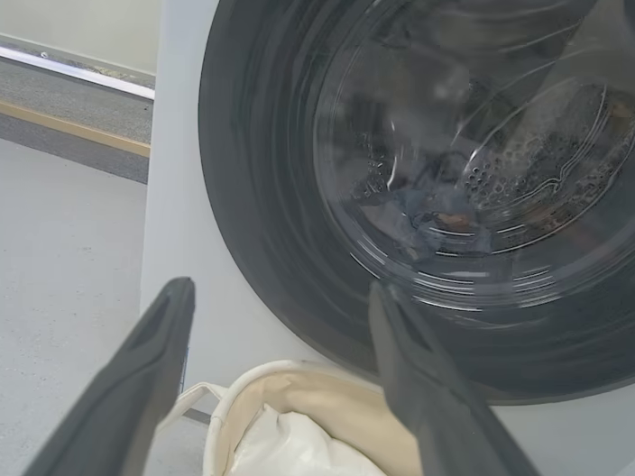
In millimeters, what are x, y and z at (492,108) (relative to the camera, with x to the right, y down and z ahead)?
(153, -114, 400)

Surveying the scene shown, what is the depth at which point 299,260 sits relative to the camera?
0.422 metres

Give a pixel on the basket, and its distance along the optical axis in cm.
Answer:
[277, 381], 51.4 cm

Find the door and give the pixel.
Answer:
[511,137]

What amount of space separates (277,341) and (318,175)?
211 mm

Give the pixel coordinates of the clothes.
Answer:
(432, 214)

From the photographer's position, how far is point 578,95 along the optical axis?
0.373m

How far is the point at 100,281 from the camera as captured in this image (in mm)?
862

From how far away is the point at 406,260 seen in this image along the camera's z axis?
50.9 cm

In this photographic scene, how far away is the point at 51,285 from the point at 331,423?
0.621 metres

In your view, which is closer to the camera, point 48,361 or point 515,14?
point 515,14

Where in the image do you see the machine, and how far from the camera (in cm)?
(170, 156), 42.7 cm

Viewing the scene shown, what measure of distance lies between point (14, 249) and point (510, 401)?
3.111ft

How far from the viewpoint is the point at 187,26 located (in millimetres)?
362

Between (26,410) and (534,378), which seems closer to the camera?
(534,378)

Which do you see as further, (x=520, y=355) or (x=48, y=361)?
(x=48, y=361)

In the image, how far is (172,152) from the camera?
0.424 meters

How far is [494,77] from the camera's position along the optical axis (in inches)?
15.24

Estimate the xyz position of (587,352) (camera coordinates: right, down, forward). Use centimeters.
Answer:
(24.1, 10.3, 40.6)

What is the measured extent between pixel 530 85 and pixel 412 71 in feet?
0.323

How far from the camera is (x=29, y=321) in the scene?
741 mm
